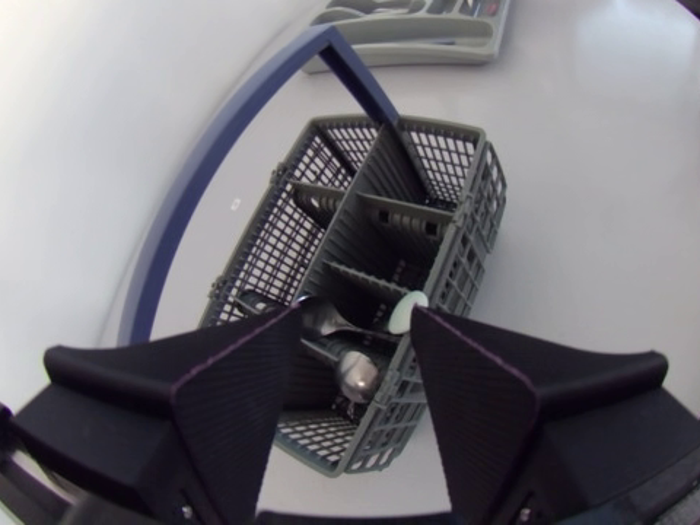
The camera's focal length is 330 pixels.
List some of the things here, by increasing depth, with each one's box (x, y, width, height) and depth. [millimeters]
- metal spoon: [335, 350, 47, 52]; 162 mm
- metal spoon: [298, 296, 96, 44]; 197 mm
- gray plastic cutlery basket: [203, 117, 303, 358]; 221 mm
- metal spoon: [235, 290, 49, 25]; 231 mm
- gray cutlery tray: [302, 0, 210, 73]; 457 mm

